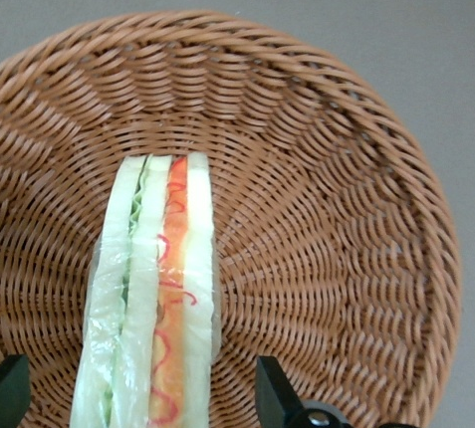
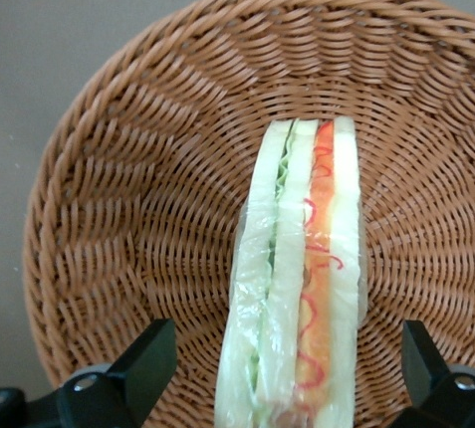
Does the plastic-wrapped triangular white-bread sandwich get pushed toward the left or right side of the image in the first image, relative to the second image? Left
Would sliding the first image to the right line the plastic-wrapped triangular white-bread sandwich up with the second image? Yes
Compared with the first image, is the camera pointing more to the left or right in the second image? Left
